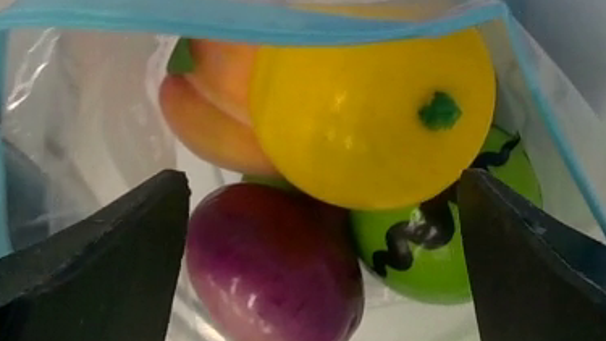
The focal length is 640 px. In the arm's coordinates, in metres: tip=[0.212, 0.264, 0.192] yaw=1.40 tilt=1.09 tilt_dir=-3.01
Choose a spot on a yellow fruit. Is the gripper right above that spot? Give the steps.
Yellow fruit: pixel (372, 115)
Spot straight below the gripper: (394, 182)
Error right in the image ≈ -0.002 m
Error up in the image ≈ 0.019 m
Image right, in the arm's axes = (cos(yaw), sin(yaw)) = (cos(1.40), sin(1.40)) = (0.170, 0.985)
Image up, in the arm's axes = (-sin(yaw), cos(yaw)) = (-0.985, 0.170)
Move = error right × image right + error up × image up = -0.002 × (0.170, 0.985) + 0.019 × (-0.985, 0.170) = (-0.019, 0.001) m
Target = tip + move = (0.212, 0.264) + (-0.019, 0.001) = (0.193, 0.265) m
Distance to move = √((-0.019)² + 0.001²) = 0.019 m
Lined up (within 0.02 m)? 0.019 < 0.02, so yes
